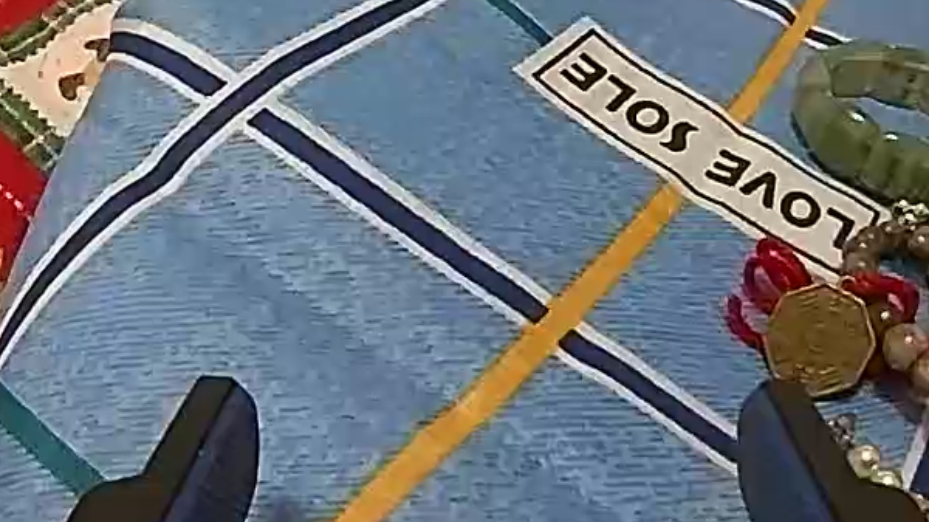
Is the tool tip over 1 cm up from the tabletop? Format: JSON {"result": true}
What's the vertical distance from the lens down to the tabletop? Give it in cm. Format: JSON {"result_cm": 13.1}
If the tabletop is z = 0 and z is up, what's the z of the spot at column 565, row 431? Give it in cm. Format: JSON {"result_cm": 0.0}
